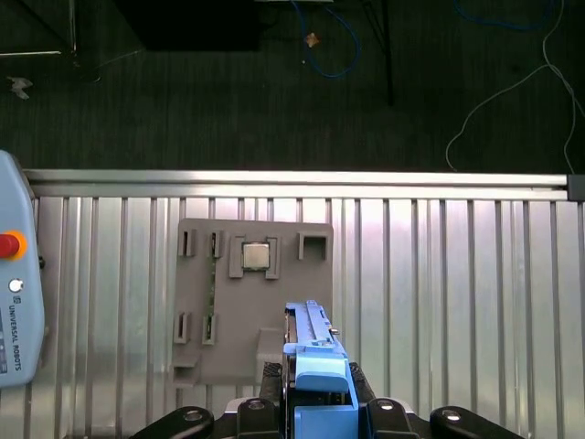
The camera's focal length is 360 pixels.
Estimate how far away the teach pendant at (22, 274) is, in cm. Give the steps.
Actual size ~ 26.6 cm
Endpoints: (22, 171), (22, 385)
Apparent size = 385 - 171 = 214 px
Depth = focal length * actual size / apparent size = 360 * 26.6 / 214 = 44.7 cm
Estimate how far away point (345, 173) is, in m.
0.498
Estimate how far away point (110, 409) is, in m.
0.472
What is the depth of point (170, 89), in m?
1.320
